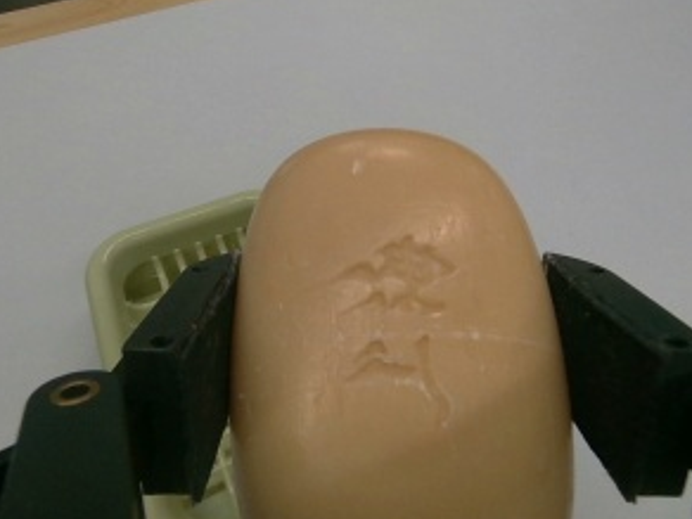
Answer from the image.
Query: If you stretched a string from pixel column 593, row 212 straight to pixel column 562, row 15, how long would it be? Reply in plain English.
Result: 6.8 inches or so.
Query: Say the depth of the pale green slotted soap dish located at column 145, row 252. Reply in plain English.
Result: 7.8 inches.
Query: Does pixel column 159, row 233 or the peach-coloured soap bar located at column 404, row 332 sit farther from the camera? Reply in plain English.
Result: Pixel column 159, row 233 is farther.
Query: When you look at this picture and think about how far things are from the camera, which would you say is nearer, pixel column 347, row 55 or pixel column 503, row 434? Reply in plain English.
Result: That would be pixel column 503, row 434.
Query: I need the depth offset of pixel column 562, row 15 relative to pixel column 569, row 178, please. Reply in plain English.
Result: 3.3 inches.
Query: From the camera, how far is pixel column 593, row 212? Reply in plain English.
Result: 10.0 inches from the camera.
